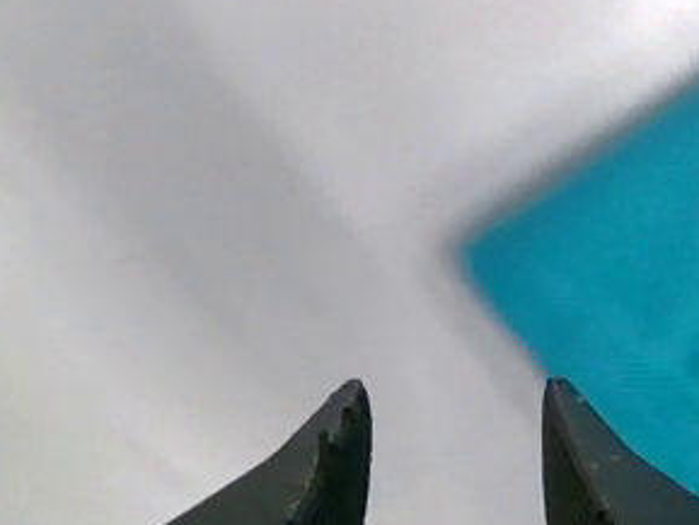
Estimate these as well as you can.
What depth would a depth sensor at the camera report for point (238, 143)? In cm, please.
approx. 24.0 centimetres
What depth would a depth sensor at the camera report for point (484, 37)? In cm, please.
approx. 21.8 centimetres
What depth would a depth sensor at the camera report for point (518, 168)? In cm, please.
approx. 22.5 centimetres
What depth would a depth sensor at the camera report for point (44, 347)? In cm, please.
approx. 27.4 centimetres
